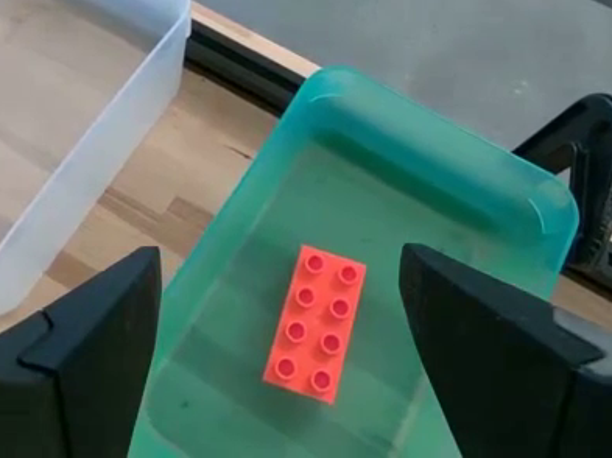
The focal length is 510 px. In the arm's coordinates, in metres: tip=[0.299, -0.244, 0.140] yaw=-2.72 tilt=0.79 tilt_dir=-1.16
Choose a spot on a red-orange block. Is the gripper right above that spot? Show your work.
Red-orange block: at (302, 369)
Spot straight below the gripper: (256, 344)
Offset right in the image: about 0.020 m
Offset up in the image: about -0.013 m
Image right, in the arm's axes = (cos(yaw), sin(yaw)) = (cos(-2.72), sin(-2.72)) = (-0.912, -0.409)
Image up, in the arm's axes = (-sin(yaw), cos(yaw)) = (0.409, -0.912)
Move = offset right * image right + offset up * image up = 0.020 * (-0.912, -0.409) + (-0.013) * (0.409, -0.912) = (-0.024, 0.004) m
Target = tip + move = (0.299, -0.244) + (-0.024, 0.004) = (0.275, -0.240) m
Length of the move = sqrt((-0.024)^2 + 0.004^2) = 0.024 m
Lined up (within 0.02 m)? 0.024 >= 0.02, so no
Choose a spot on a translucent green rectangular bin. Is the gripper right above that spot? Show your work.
Translucent green rectangular bin: at (372, 178)
Spot straight below the gripper: (256, 344)
Offset right in the image: about 0.065 m
Offset up in the image: about 0.087 m
Image right, in the arm's axes = (cos(yaw), sin(yaw)) = (cos(-2.72), sin(-2.72)) = (-0.912, -0.409)
Image up, in the arm's axes = (-sin(yaw), cos(yaw)) = (0.409, -0.912)
Move = offset right * image right + offset up * image up = 0.065 * (-0.912, -0.409) + 0.087 * (0.409, -0.912) = (-0.024, -0.106) m
Target = tip + move = (0.299, -0.244) + (-0.024, -0.106) = (0.275, -0.350) m
Length of the move = sqrt((-0.024)^2 + (-0.106)^2) = 0.109 m
Lined up (within 0.02 m)? 0.109 >= 0.02, so no
